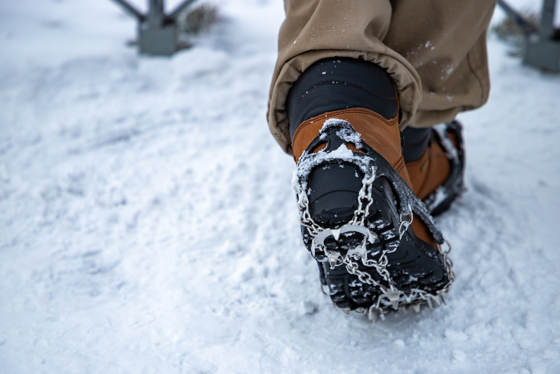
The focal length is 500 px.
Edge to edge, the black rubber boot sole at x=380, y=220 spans 4.1 in.
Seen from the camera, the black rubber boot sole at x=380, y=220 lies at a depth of 16.6 in.
